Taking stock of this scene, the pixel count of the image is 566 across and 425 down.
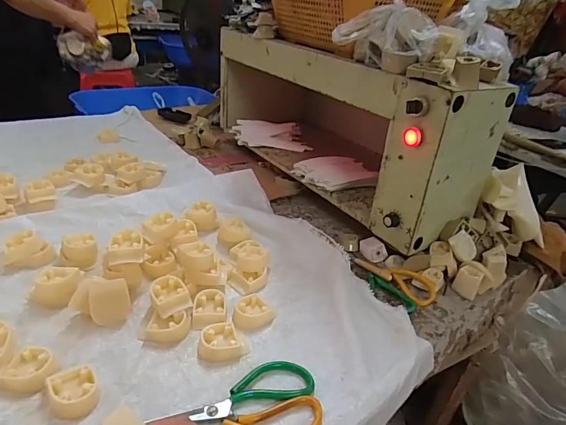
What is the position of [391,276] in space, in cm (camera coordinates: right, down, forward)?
(18.3, 10.8, 65.8)

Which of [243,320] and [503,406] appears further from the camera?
[503,406]

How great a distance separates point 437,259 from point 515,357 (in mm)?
457

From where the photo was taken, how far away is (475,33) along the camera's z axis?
2.318 feet

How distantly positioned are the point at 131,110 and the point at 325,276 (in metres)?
1.004

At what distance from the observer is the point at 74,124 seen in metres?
1.260

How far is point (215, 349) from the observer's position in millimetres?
509

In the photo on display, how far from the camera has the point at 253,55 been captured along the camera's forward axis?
3.132 feet

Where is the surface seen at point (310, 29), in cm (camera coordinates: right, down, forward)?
(5.8, -37.9, 82.1)

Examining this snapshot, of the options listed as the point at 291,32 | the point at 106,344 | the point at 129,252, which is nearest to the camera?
the point at 106,344

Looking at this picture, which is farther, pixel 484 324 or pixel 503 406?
pixel 503 406

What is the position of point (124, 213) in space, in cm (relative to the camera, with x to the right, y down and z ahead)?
(-30.4, 0.2, 77.5)

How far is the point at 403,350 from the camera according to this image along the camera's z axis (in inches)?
21.24

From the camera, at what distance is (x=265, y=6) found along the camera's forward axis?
0.972m

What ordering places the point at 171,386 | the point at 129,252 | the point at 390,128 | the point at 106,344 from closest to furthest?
the point at 171,386
the point at 106,344
the point at 129,252
the point at 390,128

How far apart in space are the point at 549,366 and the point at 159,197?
92.8 centimetres

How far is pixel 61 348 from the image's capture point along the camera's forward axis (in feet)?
1.660

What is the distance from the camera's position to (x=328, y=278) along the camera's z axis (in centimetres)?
64.5

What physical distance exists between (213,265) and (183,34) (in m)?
1.411

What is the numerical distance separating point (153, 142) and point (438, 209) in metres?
0.820

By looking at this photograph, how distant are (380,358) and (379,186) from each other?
301 mm

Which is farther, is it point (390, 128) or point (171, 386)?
point (390, 128)

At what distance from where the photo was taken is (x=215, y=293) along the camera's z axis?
1.927 feet
